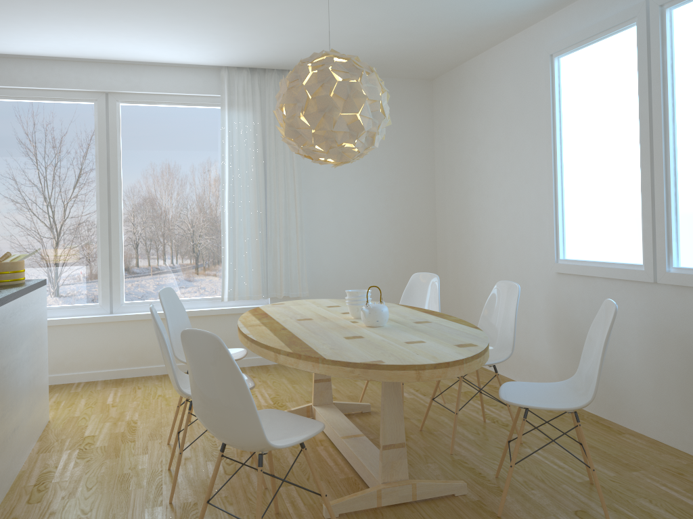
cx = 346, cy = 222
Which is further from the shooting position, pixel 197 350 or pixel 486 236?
pixel 486 236

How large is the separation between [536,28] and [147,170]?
3412 mm

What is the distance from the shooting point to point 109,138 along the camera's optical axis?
17.1ft

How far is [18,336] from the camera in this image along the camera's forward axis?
3209 mm

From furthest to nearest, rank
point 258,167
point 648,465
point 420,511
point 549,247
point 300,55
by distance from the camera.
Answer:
1. point 258,167
2. point 300,55
3. point 549,247
4. point 648,465
5. point 420,511

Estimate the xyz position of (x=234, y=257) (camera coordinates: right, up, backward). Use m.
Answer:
(-1.00, -0.32, -5.35)

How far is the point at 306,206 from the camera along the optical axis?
5.62m

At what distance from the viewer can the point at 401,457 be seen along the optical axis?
2.71m

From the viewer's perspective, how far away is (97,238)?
203 inches

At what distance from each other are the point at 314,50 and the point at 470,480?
3.44 meters

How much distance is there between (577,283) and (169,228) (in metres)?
3.42

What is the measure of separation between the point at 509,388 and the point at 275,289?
9.72 ft

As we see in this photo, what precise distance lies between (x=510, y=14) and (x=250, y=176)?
256cm

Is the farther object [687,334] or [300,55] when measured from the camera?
[300,55]

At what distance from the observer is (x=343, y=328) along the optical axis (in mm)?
3080

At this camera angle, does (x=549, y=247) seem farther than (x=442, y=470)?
Yes

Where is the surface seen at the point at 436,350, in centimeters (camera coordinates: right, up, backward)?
(38, -54, -250)

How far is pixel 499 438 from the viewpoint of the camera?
3479mm

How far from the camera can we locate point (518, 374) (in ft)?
15.4

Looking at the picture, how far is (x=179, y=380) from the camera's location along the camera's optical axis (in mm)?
3069

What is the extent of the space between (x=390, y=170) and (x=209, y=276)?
6.57 ft

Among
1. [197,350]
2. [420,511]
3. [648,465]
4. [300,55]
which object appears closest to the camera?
[197,350]

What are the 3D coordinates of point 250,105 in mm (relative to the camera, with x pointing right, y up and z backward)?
(-871, 1055, -5408)
